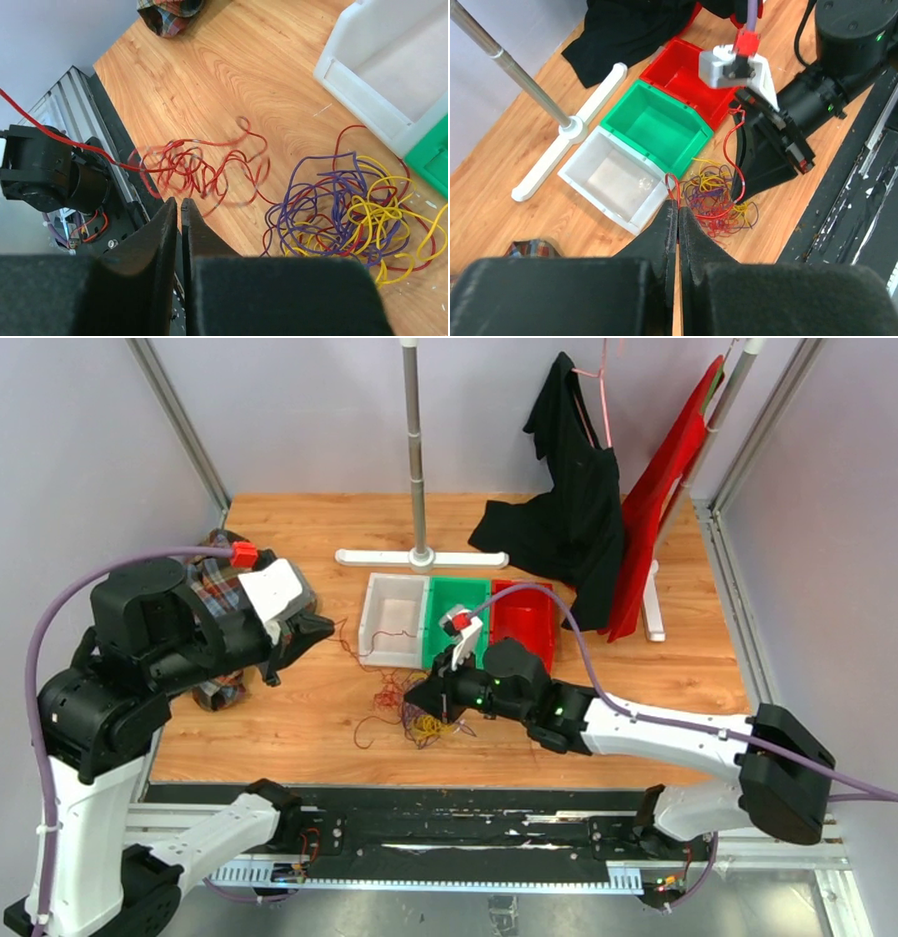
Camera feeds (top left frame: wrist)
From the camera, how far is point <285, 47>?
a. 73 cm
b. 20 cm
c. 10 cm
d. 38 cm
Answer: d
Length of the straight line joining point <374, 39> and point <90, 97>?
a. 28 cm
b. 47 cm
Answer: b
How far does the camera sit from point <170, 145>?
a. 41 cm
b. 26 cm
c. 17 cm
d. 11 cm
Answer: a
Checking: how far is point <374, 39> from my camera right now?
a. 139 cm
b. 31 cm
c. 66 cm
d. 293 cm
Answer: b
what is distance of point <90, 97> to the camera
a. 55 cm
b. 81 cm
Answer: a
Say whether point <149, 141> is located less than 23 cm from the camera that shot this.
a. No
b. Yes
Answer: a
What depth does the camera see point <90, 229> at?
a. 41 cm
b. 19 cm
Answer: a
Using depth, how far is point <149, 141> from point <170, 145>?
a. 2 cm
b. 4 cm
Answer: b
